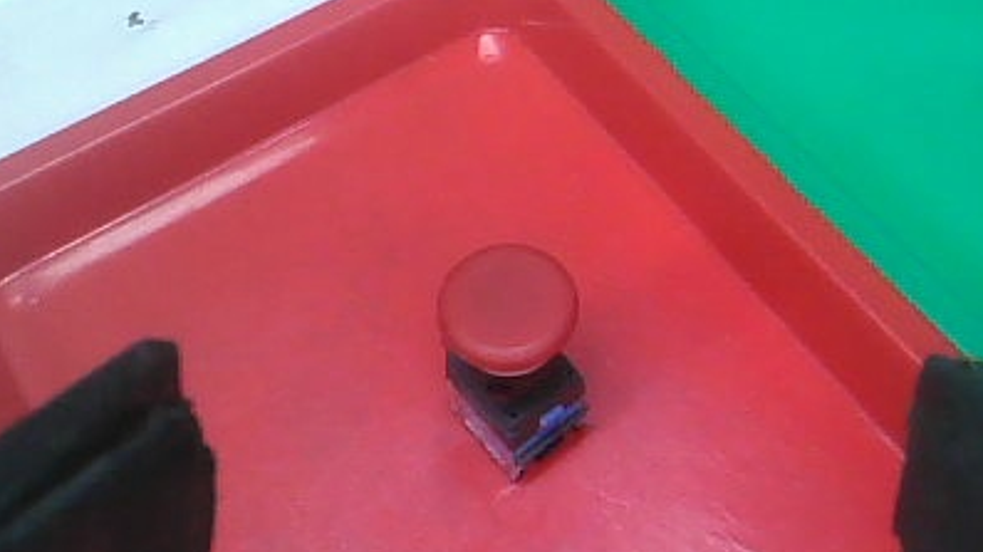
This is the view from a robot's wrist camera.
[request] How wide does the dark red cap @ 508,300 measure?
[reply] 3.6 centimeters
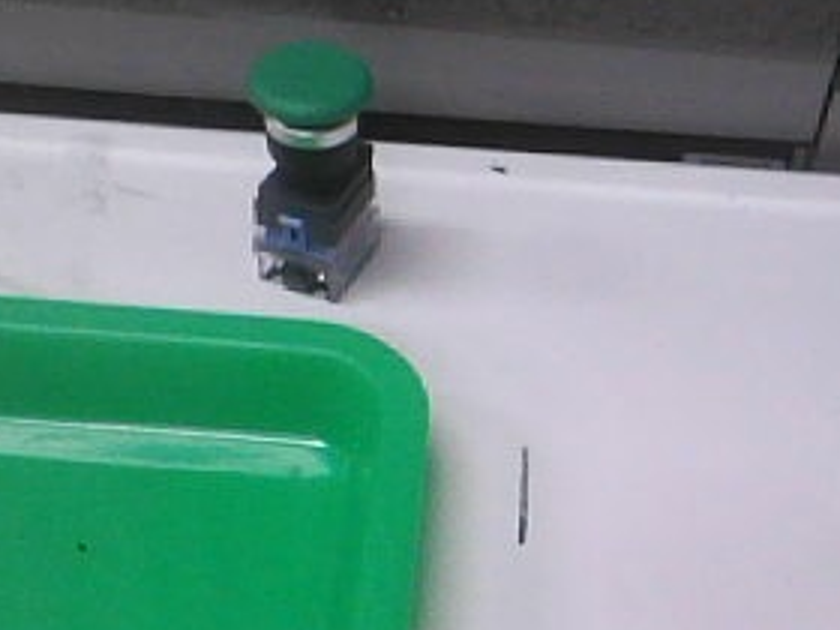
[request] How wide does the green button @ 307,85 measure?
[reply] 3.5 centimeters
